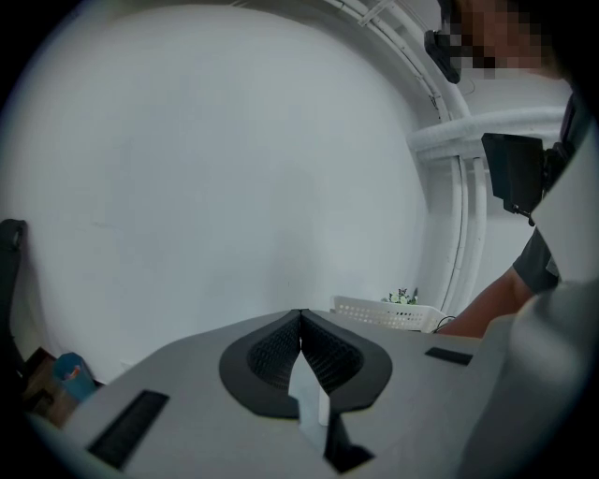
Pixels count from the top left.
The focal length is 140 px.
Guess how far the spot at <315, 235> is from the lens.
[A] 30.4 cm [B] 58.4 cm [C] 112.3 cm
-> B
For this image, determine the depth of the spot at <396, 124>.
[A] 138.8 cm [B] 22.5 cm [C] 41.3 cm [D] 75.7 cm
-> D
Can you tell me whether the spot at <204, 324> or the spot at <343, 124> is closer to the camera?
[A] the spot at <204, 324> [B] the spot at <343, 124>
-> A
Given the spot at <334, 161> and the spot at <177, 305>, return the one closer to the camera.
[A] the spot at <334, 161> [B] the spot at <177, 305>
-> B
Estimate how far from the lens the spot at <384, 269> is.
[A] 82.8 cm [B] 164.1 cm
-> A
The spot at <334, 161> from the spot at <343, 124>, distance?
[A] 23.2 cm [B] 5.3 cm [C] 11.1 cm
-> A
